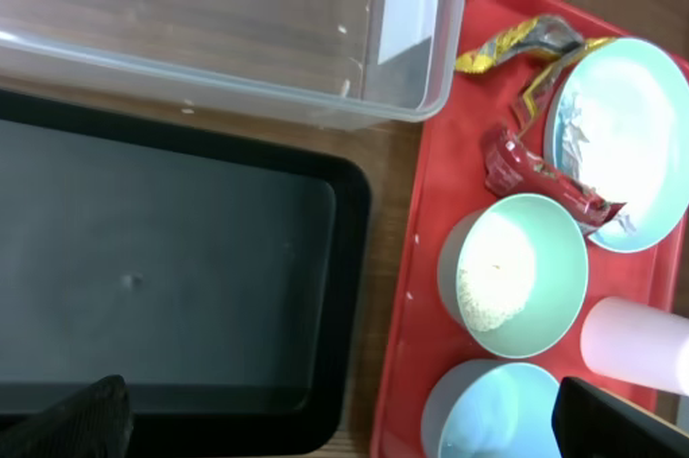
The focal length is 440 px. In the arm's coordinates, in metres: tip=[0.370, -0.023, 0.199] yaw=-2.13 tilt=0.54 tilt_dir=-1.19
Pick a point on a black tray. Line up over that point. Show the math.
Black tray: pixel (139, 244)
Where the gripper would land: (240, 285)
Error right in the picture ≈ -0.061 m
Error up in the picture ≈ 0.028 m
Picture right, in the arm's axes = (cos(yaw), sin(yaw)) = (cos(-2.13), sin(-2.13)) = (-0.531, -0.848)
Picture up, in the arm's axes = (-sin(yaw), cos(yaw)) = (0.848, -0.531)
Move = error right × picture right + error up × picture up = -0.061 × (-0.531, -0.848) + 0.028 × (0.848, -0.531) = (0.056, 0.037) m
Goal = tip + move = (0.370, -0.023) + (0.056, 0.037) = (0.426, 0.014) m
Distance to move = √(0.056² + 0.037²) = 0.067 m
Lined up to begin with (within 0.02 m)? 0.067 ≥ 0.02, so no
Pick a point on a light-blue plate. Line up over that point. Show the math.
Light-blue plate: pixel (624, 101)
Where the gripper would land: (240, 285)
Error right in the picture ≈ 0.329 m
Error up in the picture ≈ 0.153 m
Picture right, in the arm's axes = (cos(yaw), sin(yaw)) = (cos(-2.13), sin(-2.13)) = (-0.531, -0.848)
Picture up, in the arm's axes = (-sin(yaw), cos(yaw)) = (0.848, -0.531)
Move = error right × picture right + error up × picture up = 0.329 × (-0.531, -0.848) + 0.153 × (0.848, -0.531) = (-0.045, -0.360) m
Goal = tip + move = (0.370, -0.023) + (-0.045, -0.360) = (0.325, -0.383) m
Distance to move = √((-0.045)² + (-0.360)²) = 0.363 m
Lined up to begin with (within 0.02 m)? 0.363 ≥ 0.02, so no
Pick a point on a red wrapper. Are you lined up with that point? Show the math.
Red wrapper: pixel (521, 174)
Where the gripper would land: (240, 285)
Error right in the picture ≈ 0.201 m
Error up in the picture ≈ 0.080 m
Picture right, in the arm's axes = (cos(yaw), sin(yaw)) = (cos(-2.13), sin(-2.13)) = (-0.531, -0.848)
Picture up, in the arm's axes = (-sin(yaw), cos(yaw)) = (0.848, -0.531)
Move = error right × picture right + error up × picture up = 0.201 × (-0.531, -0.848) + 0.080 × (0.848, -0.531) = (-0.039, -0.213) m
Goal = tip + move = (0.370, -0.023) + (-0.039, -0.213) = (0.331, -0.236) m
Distance to move = √((-0.039)² + (-0.213)²) = 0.217 m
Lined up (within 0.02 m)? 0.217 ≥ 0.02, so no
